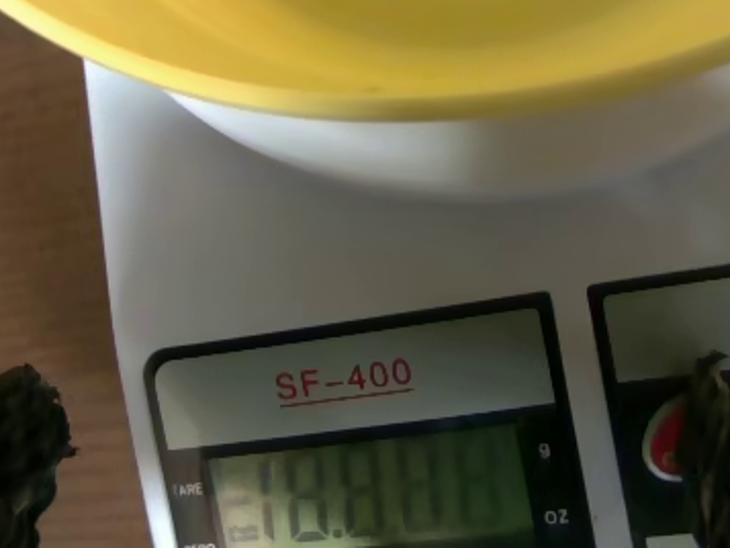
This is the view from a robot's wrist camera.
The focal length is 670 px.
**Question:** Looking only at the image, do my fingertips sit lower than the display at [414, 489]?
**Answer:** No

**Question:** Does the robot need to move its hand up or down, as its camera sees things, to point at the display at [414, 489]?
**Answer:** Down

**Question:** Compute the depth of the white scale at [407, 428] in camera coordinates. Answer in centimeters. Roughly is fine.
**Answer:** 10 cm

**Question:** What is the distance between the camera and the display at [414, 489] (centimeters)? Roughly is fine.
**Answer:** 10 cm

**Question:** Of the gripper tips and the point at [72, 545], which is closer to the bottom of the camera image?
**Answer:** The point at [72, 545]

